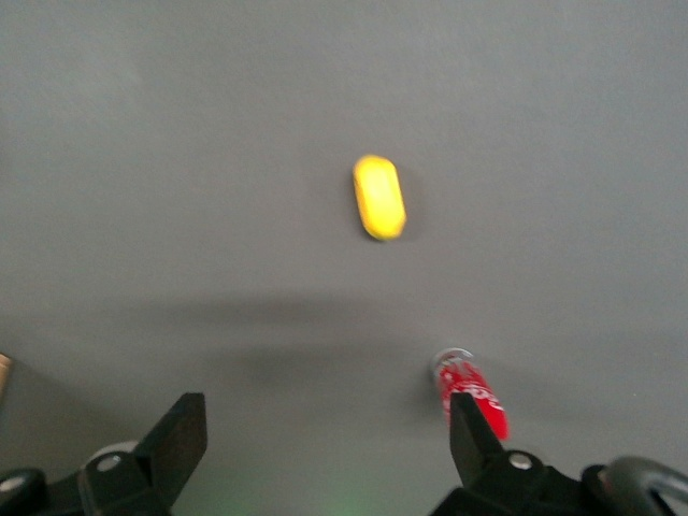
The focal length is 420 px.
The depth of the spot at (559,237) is 44 cm.
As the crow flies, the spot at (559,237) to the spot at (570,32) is 20 cm.
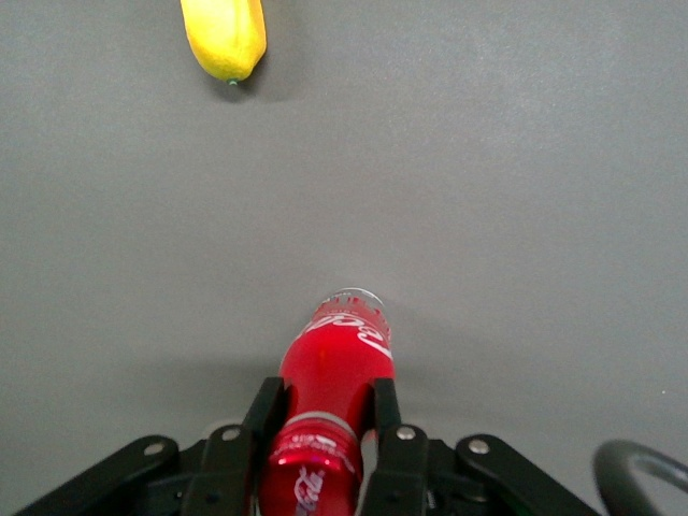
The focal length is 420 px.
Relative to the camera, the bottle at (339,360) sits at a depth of 15 cm.
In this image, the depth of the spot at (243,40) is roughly 23 cm.
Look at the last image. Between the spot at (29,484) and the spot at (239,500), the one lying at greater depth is the spot at (29,484).
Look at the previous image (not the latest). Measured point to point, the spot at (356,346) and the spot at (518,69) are 33 cm apart.
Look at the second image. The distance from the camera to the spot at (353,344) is 16 cm.
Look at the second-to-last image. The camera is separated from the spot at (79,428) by 49 cm.
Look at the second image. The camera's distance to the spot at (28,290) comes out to 30 cm.
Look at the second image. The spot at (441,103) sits 27 cm from the camera.
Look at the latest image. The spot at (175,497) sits 8 cm from the camera.
